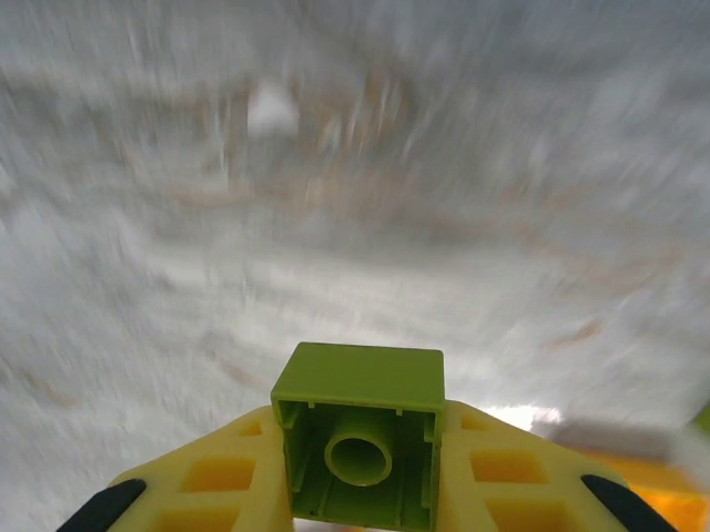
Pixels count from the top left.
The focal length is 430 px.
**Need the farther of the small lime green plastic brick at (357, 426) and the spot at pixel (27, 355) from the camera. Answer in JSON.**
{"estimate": "spot at pixel (27, 355)"}

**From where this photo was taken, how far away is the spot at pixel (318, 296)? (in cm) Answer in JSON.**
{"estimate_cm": 17.9}

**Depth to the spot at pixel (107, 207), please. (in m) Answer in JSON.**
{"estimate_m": 0.188}

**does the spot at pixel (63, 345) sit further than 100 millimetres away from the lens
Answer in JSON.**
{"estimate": true}

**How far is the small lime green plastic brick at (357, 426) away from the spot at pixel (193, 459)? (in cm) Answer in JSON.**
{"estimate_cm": 2.9}

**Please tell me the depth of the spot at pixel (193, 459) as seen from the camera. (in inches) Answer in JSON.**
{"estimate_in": 2.7}

